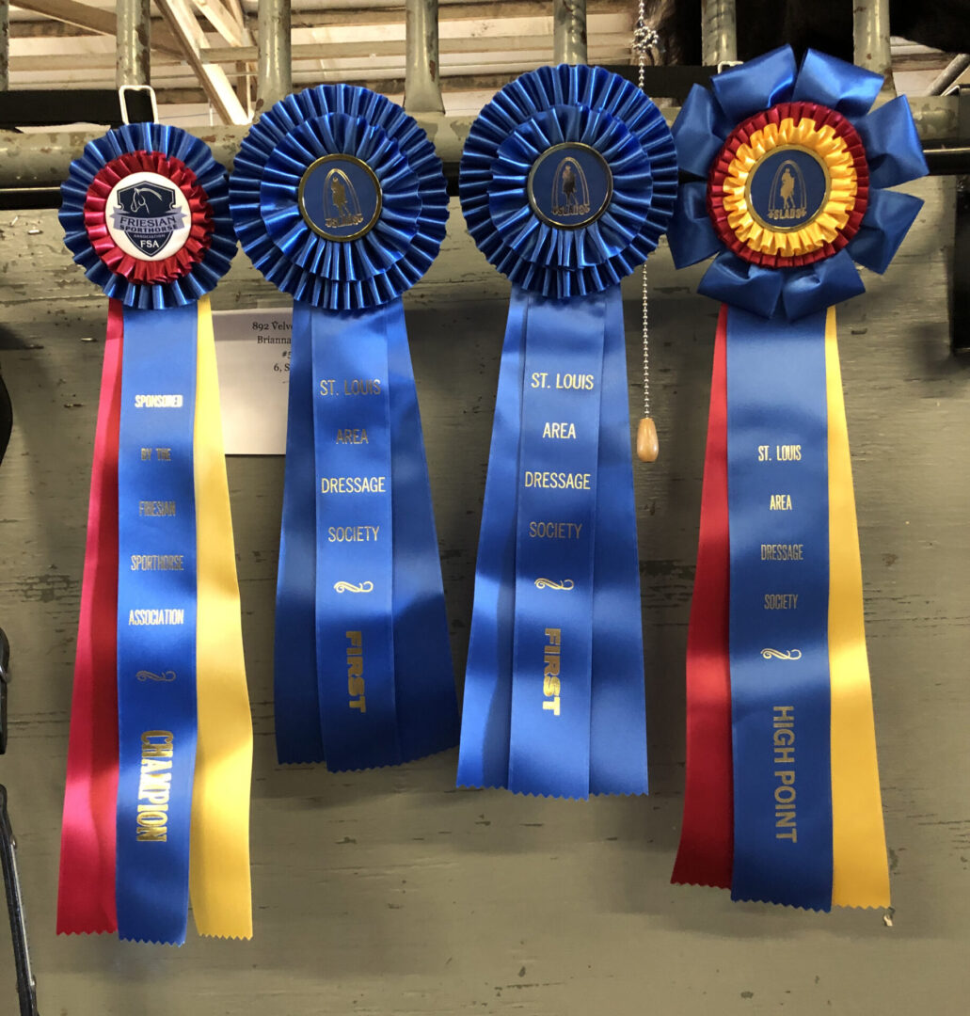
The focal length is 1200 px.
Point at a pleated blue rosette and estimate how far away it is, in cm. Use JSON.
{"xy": [560, 436], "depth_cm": 79.2}
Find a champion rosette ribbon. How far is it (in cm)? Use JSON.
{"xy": [784, 480], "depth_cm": 79.7}
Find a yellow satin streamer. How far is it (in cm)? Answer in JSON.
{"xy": [219, 683], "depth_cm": 80.8}
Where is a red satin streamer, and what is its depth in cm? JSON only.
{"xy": [92, 686], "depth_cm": 81.5}
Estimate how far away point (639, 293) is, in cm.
85.6
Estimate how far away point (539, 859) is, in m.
0.865
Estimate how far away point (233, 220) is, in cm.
77.9
